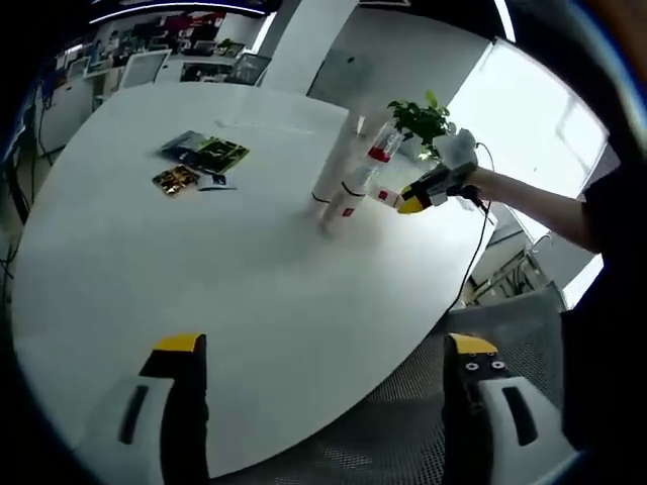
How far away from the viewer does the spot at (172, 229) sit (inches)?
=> 8.1 inches
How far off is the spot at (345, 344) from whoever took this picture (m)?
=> 0.213 metres
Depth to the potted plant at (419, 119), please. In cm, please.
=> 82.4 centimetres
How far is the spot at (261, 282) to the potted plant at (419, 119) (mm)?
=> 1007 millimetres
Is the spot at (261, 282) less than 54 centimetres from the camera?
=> Yes
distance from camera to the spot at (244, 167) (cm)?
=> 33.6 centimetres
